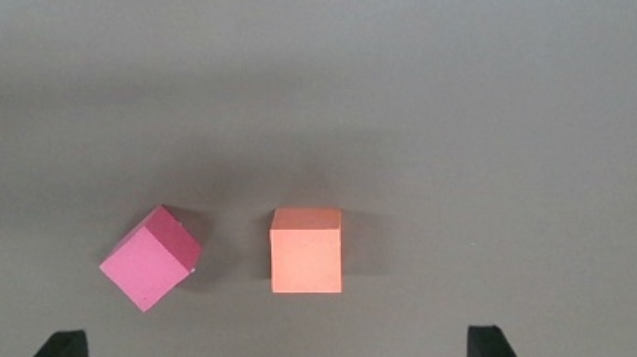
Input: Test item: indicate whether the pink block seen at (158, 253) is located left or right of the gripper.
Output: From the hand's current position, the pink block seen at (158, 253) is to the left.
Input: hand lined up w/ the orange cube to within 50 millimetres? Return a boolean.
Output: False
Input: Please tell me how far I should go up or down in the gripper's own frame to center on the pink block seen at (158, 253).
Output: The up/down move of the end effector in its own frame that lines it up with the pink block seen at (158, 253) is 115 millimetres down.
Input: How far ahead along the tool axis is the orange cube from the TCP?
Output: Looking down the gripper's axis, the fingertips are behind the orange cube by 386 millimetres.
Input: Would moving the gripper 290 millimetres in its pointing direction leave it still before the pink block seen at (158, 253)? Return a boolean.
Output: True
